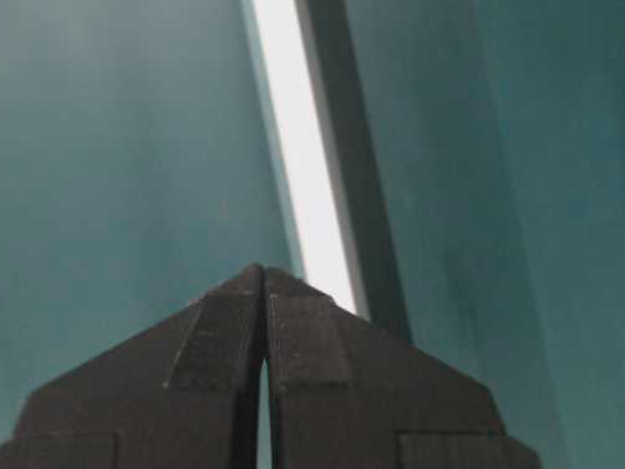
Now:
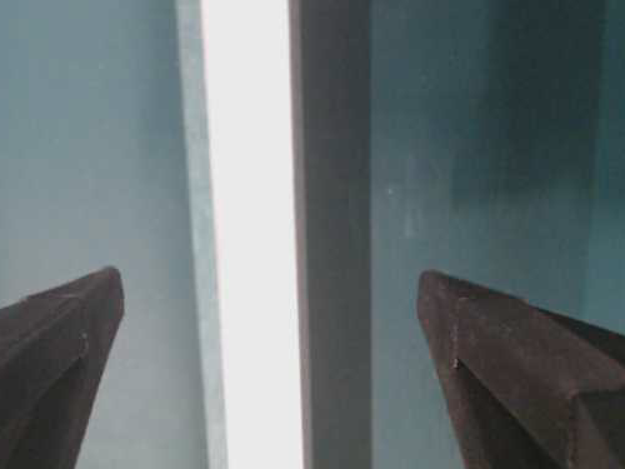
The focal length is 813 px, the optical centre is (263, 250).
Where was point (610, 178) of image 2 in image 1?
[505, 125]
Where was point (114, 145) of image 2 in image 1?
[229, 159]
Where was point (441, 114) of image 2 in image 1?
[403, 108]
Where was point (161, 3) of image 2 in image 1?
[247, 80]
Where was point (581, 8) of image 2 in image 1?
[465, 40]
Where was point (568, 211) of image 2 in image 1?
[487, 149]
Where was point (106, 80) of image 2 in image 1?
[222, 125]
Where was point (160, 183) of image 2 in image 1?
[256, 175]
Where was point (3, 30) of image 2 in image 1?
[167, 109]
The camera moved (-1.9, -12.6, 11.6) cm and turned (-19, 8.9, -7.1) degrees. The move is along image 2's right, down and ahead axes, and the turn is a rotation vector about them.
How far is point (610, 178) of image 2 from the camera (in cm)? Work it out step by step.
Same point in image 1: (505, 125)
Lens distortion: small
With the camera's turn undone = (505, 125) rotated by (19, -8.9, 7.1) degrees = (422, -140)
Shift in y = -140 - 178 = -318 px
Pixels from centre = -140 - 250 = -390 px
Depth = (focal length * move down - pixels from centre * move ahead) / shift = (813 * (-12.6) - (-390) * 11.6) / (-318) = (-10243.8 - (-4524)) / (-318) = -5719.8 / (-318) = 18.0 cm
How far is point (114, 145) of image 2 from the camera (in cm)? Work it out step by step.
Same point in image 1: (229, 159)
Lens distortion: small
With the camera's turn undone = (229, 159) rotated by (19, -8.9, 7.1) degrees = (121, -153)
Shift in y = -153 - 145 = -298 px
Pixels from centre = -153 - 250 = -403 px
Depth = (focal length * move down - pixels from centre * move ahead) / shift = (813 * (-12.6) - (-403) * 11.6) / (-298) = (-10243.8 - (-4674.8)) / (-298) = -5569 / (-298) = 18.7 cm
